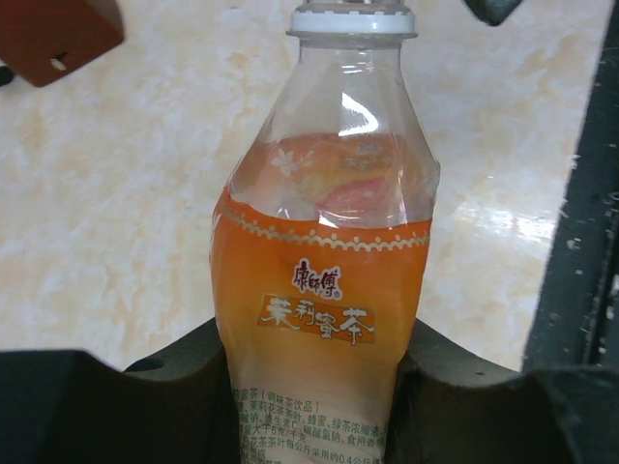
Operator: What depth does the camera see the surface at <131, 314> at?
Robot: 325 mm.
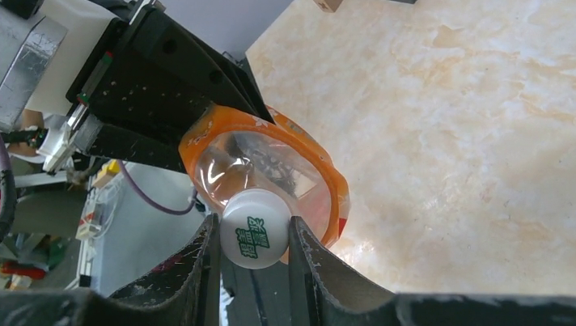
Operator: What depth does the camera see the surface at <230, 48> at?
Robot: 749 mm.
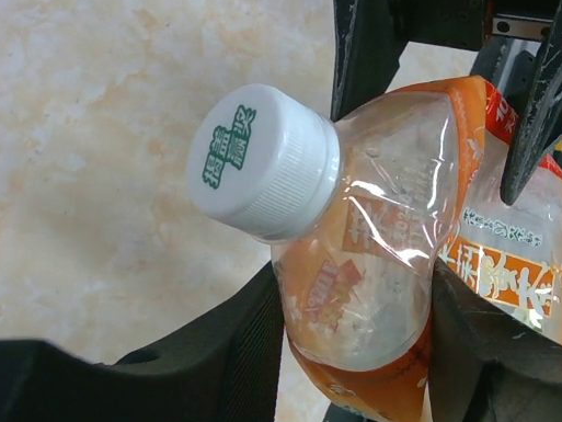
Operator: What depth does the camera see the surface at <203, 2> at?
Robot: 420 mm.
